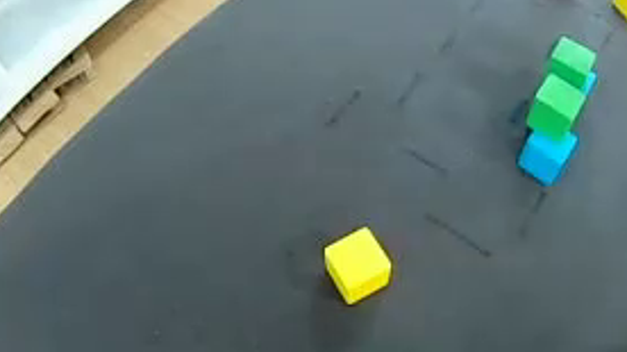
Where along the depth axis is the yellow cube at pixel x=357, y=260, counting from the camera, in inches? 10.9
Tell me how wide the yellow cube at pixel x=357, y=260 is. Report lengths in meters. 0.036
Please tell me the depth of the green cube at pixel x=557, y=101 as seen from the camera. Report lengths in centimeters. 26.4
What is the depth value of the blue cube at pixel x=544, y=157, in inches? 11.3
